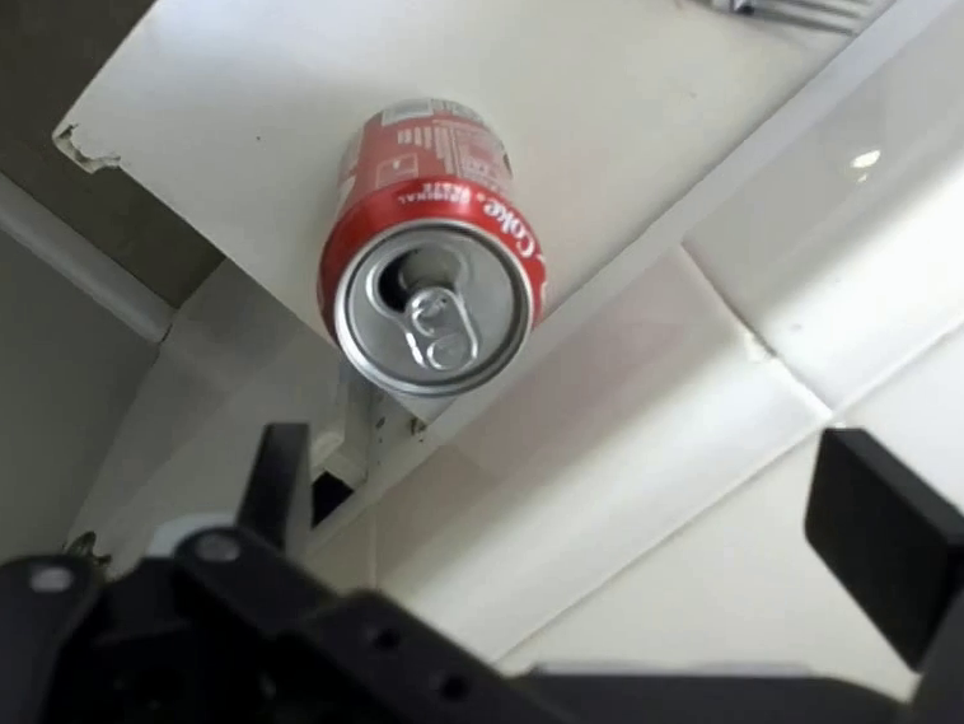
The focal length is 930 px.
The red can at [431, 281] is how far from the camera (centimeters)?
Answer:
26.2
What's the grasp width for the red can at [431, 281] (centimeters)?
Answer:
6.0
